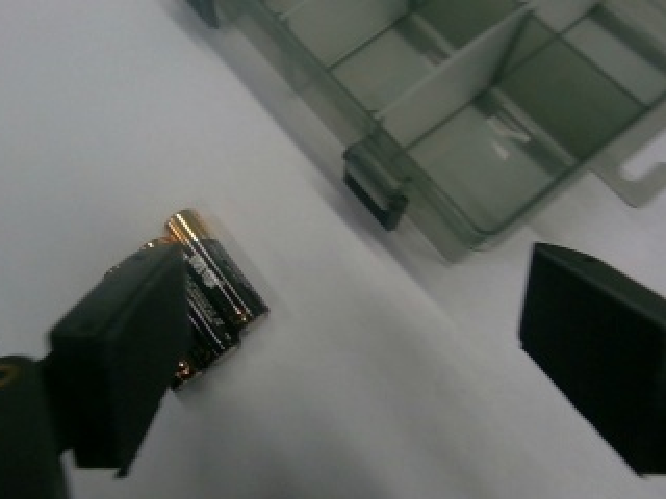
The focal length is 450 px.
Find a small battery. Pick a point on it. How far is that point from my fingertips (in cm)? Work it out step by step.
Where the fingertips would meet: pixel (347, 275), depth ≈ 11.2 cm
Small battery: pixel (219, 277), depth ≈ 15.7 cm
Ahead = object depth - fingertip depth = 15.7 - 11.2 = 4.5 cm
Right of the fingertips ≈ -4.1 cm
Down from the fingertips ≈ 0.3 cm
Distance = √(ahead² + right² + down²) = √(4.5² + (-4.1)² + 0.3²) = 6.1 cm
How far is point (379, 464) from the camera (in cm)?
14.9
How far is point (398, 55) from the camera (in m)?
0.19
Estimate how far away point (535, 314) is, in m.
0.09
